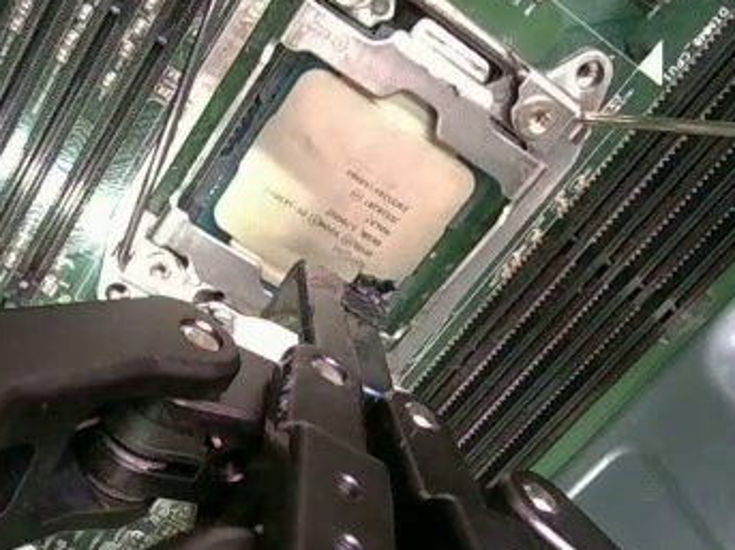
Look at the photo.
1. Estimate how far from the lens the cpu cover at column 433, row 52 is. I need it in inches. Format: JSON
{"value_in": 6.6}
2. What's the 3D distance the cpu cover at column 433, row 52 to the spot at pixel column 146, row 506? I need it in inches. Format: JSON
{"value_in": 4.1}
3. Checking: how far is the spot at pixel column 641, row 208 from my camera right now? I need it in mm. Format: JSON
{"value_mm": 190}
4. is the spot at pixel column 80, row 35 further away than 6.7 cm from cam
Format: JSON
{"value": true}
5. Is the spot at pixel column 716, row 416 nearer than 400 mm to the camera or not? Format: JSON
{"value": true}
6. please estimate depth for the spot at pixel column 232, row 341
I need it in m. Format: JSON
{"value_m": 0.114}
